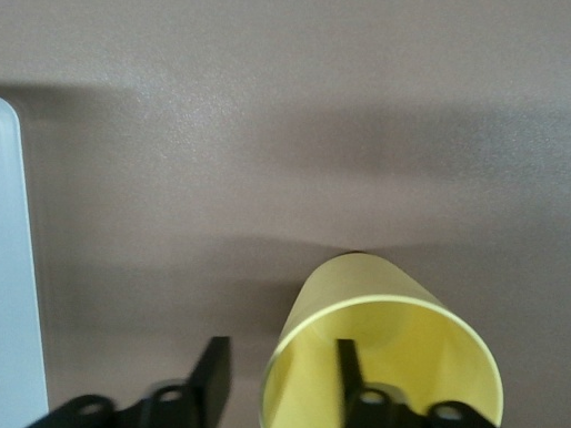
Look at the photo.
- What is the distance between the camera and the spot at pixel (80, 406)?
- approx. 11.1 cm
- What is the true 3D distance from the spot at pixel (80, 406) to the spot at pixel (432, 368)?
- approx. 13.4 cm
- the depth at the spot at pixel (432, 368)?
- approx. 17.9 cm
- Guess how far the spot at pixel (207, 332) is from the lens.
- approx. 21.8 cm
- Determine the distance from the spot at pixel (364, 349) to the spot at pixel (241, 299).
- approx. 6.9 cm
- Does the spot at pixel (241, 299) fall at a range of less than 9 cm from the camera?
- no
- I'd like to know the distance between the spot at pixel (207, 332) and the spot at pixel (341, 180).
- approx. 10.1 cm
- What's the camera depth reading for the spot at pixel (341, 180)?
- approx. 20.0 cm
